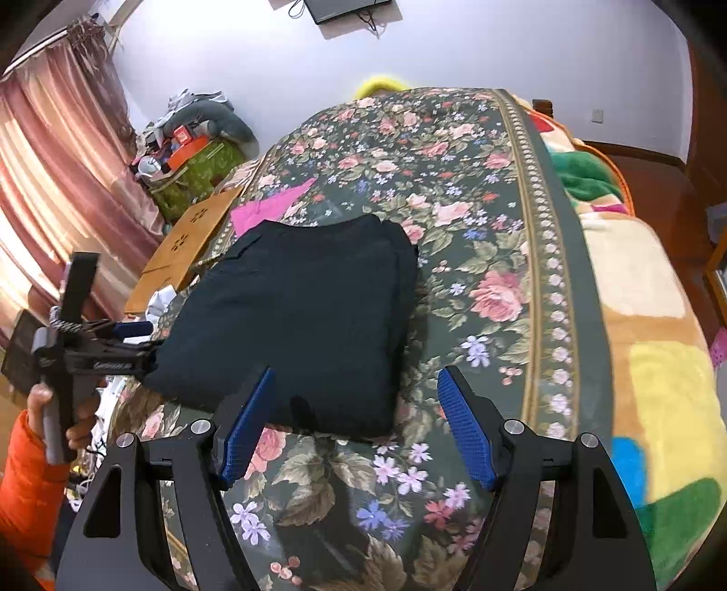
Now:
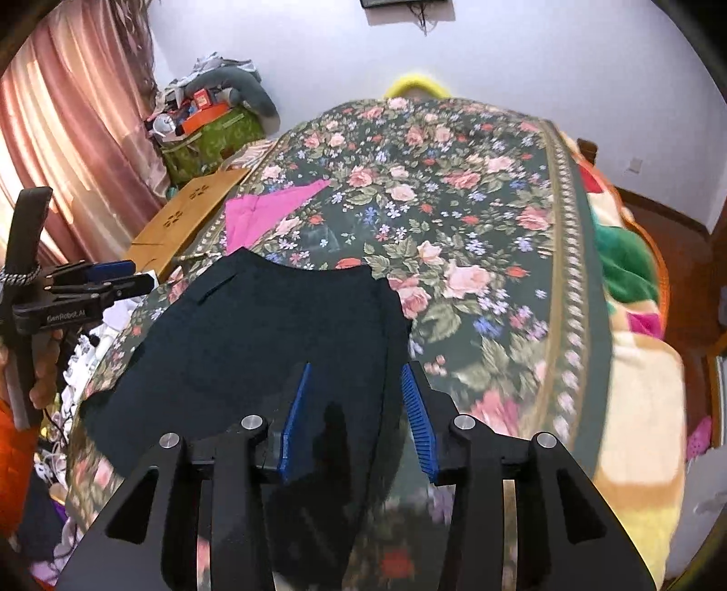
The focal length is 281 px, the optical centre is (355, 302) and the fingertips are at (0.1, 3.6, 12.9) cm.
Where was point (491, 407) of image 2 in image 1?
[493, 281]
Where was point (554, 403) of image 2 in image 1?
[543, 266]
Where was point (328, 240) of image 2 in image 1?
[332, 210]
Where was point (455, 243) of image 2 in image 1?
[437, 191]
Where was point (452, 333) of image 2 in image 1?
[448, 244]
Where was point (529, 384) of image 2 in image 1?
[519, 259]
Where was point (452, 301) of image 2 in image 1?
[443, 227]
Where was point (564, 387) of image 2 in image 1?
[547, 254]
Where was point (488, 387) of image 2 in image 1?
[487, 270]
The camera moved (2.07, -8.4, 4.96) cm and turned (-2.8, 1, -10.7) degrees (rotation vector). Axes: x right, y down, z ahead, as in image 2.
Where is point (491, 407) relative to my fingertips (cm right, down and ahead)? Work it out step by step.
Match in image 1: (493, 281)
Lens distortion: too large to triangulate
Depth: about 17.7 cm
Right of the camera: about 9.9 cm
Down from the camera: about 7.6 cm
Offset = (right, down, depth) - fingertips = (9.9, 7.6, 17.7) - (0.1, 3.6, 12.9) = (9.8, 4.0, 4.8) cm
Between the fingers? no
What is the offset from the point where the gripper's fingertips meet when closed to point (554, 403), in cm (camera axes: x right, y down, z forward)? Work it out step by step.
Match in image 1: (543, 266)
Lens distortion: too large to triangulate
Depth: about 15.6 cm
Right of the camera: about 14.4 cm
Down from the camera: about 7.3 cm
Offset = (right, down, depth) - fingertips = (14.4, 7.3, 15.6) - (0.1, 3.6, 12.9) = (14.3, 3.7, 2.7) cm
Between the fingers? no
